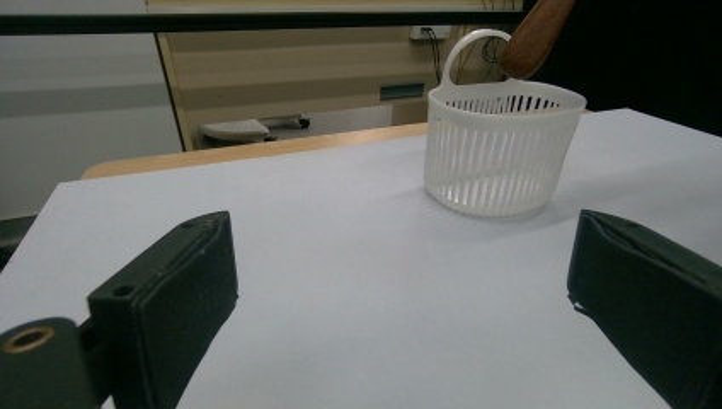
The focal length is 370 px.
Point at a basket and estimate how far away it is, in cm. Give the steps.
Position in the image: (499, 145)
Opposite edges: (427, 102), (566, 153)
Apparent size = √((566 − 427)² + (153 − 102)²) = 148 px
Actual size ≈ 12.4 cm
Distance = focal length × actual size ÷ apparent size = 370 × 12.4 ÷ 148 = 31.0 cm
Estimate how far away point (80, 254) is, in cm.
27.2
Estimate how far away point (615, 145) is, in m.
0.474
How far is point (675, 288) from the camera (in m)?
0.064
